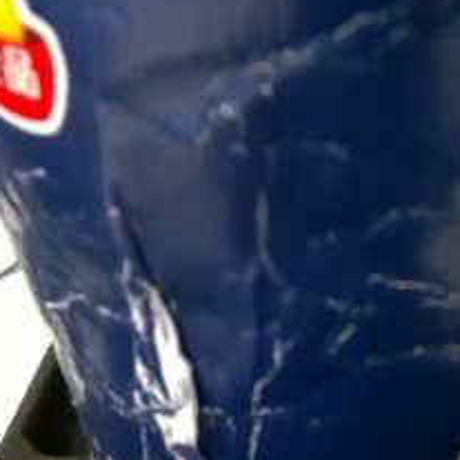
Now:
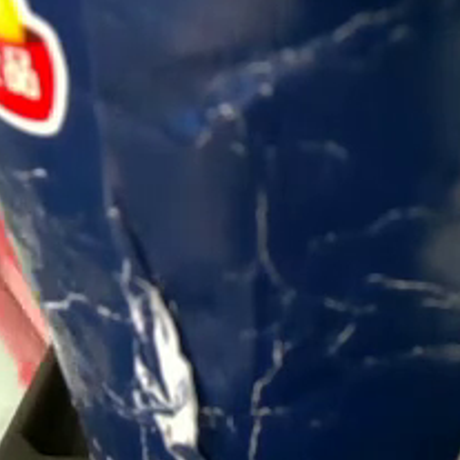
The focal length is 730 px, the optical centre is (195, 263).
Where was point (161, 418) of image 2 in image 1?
on the gripper
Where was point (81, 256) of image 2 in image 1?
on the gripper
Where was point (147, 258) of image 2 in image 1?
on the gripper
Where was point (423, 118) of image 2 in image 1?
on the gripper
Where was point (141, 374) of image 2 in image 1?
on the gripper
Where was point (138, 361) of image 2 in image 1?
on the gripper
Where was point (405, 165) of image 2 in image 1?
on the gripper
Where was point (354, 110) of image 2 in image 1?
on the gripper
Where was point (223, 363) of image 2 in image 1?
on the gripper
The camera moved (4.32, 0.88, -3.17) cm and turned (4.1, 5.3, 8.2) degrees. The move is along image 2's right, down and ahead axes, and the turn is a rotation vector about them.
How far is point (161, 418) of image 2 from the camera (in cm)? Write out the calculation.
In image 1: it moves with the camera, so can't triangulate
Estimated depth ≈ 6.1 cm
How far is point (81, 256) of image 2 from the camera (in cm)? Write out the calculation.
In image 1: it moves with the camera, so can't triangulate
Estimated depth ≈ 5.4 cm
